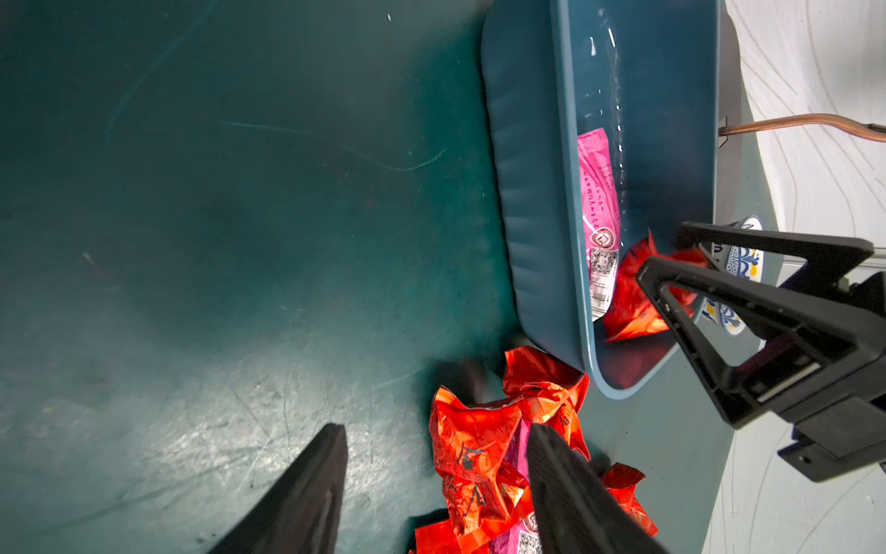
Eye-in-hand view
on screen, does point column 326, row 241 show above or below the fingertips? In the 2D image, point column 326, row 241 is above the fingertips.
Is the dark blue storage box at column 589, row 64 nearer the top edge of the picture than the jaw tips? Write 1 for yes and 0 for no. 1.
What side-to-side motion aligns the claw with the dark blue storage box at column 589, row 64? I'd say 0.11 metres right.
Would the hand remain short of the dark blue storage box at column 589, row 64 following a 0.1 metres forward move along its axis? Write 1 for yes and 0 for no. 1
